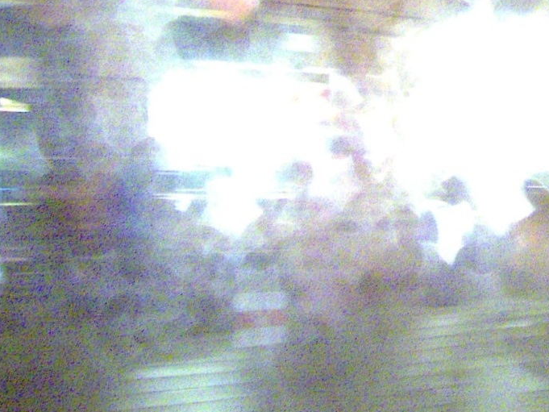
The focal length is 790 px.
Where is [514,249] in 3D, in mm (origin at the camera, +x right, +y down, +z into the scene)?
(3173, 566, 10194)

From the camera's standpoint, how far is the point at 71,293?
28.0 ft

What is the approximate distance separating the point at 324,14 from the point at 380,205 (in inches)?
89.4

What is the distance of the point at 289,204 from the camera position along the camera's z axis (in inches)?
365

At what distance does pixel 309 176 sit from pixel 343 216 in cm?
61

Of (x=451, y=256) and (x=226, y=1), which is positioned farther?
(x=226, y=1)

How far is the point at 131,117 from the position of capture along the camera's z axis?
8.66 m

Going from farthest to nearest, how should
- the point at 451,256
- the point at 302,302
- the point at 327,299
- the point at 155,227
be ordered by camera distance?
1. the point at 327,299
2. the point at 302,302
3. the point at 155,227
4. the point at 451,256

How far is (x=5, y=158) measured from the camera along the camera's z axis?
13.5 m

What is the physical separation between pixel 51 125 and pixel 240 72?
205 centimetres

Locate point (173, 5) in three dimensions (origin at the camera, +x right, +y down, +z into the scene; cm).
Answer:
(-109, -212, 888)

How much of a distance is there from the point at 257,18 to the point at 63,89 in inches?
86.7

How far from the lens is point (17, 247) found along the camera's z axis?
812cm

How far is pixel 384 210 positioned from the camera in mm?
9502

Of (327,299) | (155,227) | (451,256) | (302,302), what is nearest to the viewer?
(451,256)

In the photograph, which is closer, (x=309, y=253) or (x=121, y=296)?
(x=121, y=296)

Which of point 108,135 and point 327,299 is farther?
point 327,299

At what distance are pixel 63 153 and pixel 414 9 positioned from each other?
445cm

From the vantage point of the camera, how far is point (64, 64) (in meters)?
8.59

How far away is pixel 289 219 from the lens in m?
9.21

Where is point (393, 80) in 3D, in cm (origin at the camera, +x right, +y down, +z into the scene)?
(146, -149, 961)

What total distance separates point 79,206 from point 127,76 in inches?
54.6

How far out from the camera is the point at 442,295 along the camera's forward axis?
215 inches
